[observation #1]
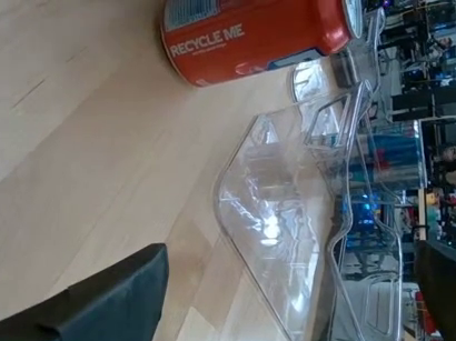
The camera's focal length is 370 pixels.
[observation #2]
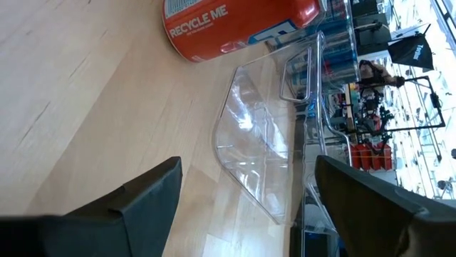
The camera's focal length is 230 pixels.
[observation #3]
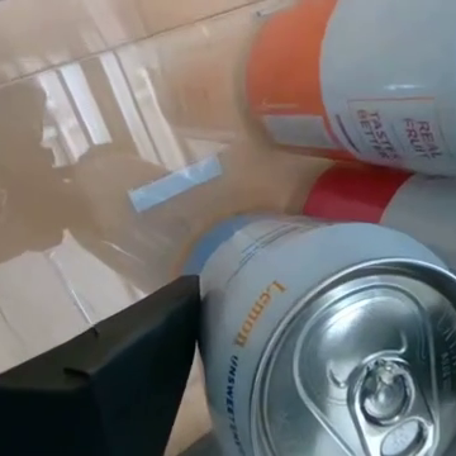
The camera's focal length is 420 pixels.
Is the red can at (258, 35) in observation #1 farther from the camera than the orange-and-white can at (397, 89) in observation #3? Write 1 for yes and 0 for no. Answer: 1
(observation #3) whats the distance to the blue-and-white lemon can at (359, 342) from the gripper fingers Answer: 2.8 cm
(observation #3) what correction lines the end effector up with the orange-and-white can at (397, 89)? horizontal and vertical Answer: Right: 2.1 cm, up: 5.2 cm
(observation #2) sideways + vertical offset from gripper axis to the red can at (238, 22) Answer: Left: 0.1 cm, up: 6.8 cm
